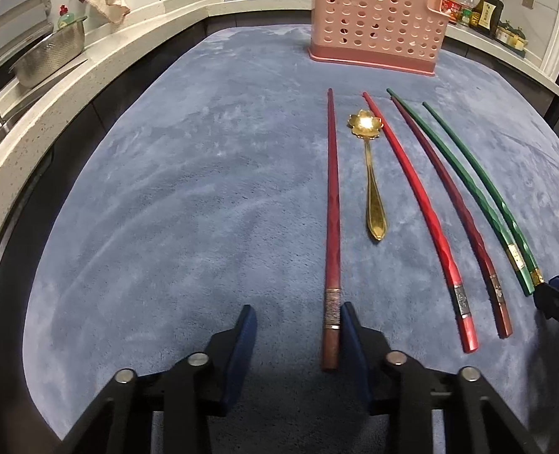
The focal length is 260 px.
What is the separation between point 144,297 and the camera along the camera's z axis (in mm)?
128

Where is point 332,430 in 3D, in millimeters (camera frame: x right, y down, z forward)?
(23, 93, 88)

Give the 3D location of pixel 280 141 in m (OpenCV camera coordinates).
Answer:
(0.000, -0.065, 0.189)

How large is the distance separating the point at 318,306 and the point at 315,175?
0.287ft

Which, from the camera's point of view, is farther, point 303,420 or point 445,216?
point 445,216

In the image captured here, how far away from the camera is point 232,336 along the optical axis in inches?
3.56

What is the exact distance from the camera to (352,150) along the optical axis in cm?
18.1

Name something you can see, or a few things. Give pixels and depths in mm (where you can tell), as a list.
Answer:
- pink basket [379,18]
- dark red chopstick [332,240]: 141 mm
- gold flower-bowled spoon [373,181]: 163 mm

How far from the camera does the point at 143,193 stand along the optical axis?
0.559 ft

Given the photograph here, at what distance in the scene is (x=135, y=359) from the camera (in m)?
0.109

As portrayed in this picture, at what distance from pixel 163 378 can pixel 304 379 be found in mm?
64

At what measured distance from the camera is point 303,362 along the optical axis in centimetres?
10.7

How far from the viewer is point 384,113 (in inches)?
8.29

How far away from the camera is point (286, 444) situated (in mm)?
86

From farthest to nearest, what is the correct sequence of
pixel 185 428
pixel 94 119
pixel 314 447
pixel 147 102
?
pixel 94 119, pixel 147 102, pixel 314 447, pixel 185 428

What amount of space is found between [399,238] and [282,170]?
8.8 cm

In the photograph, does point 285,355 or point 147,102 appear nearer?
point 285,355

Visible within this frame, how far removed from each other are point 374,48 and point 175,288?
0.347 m
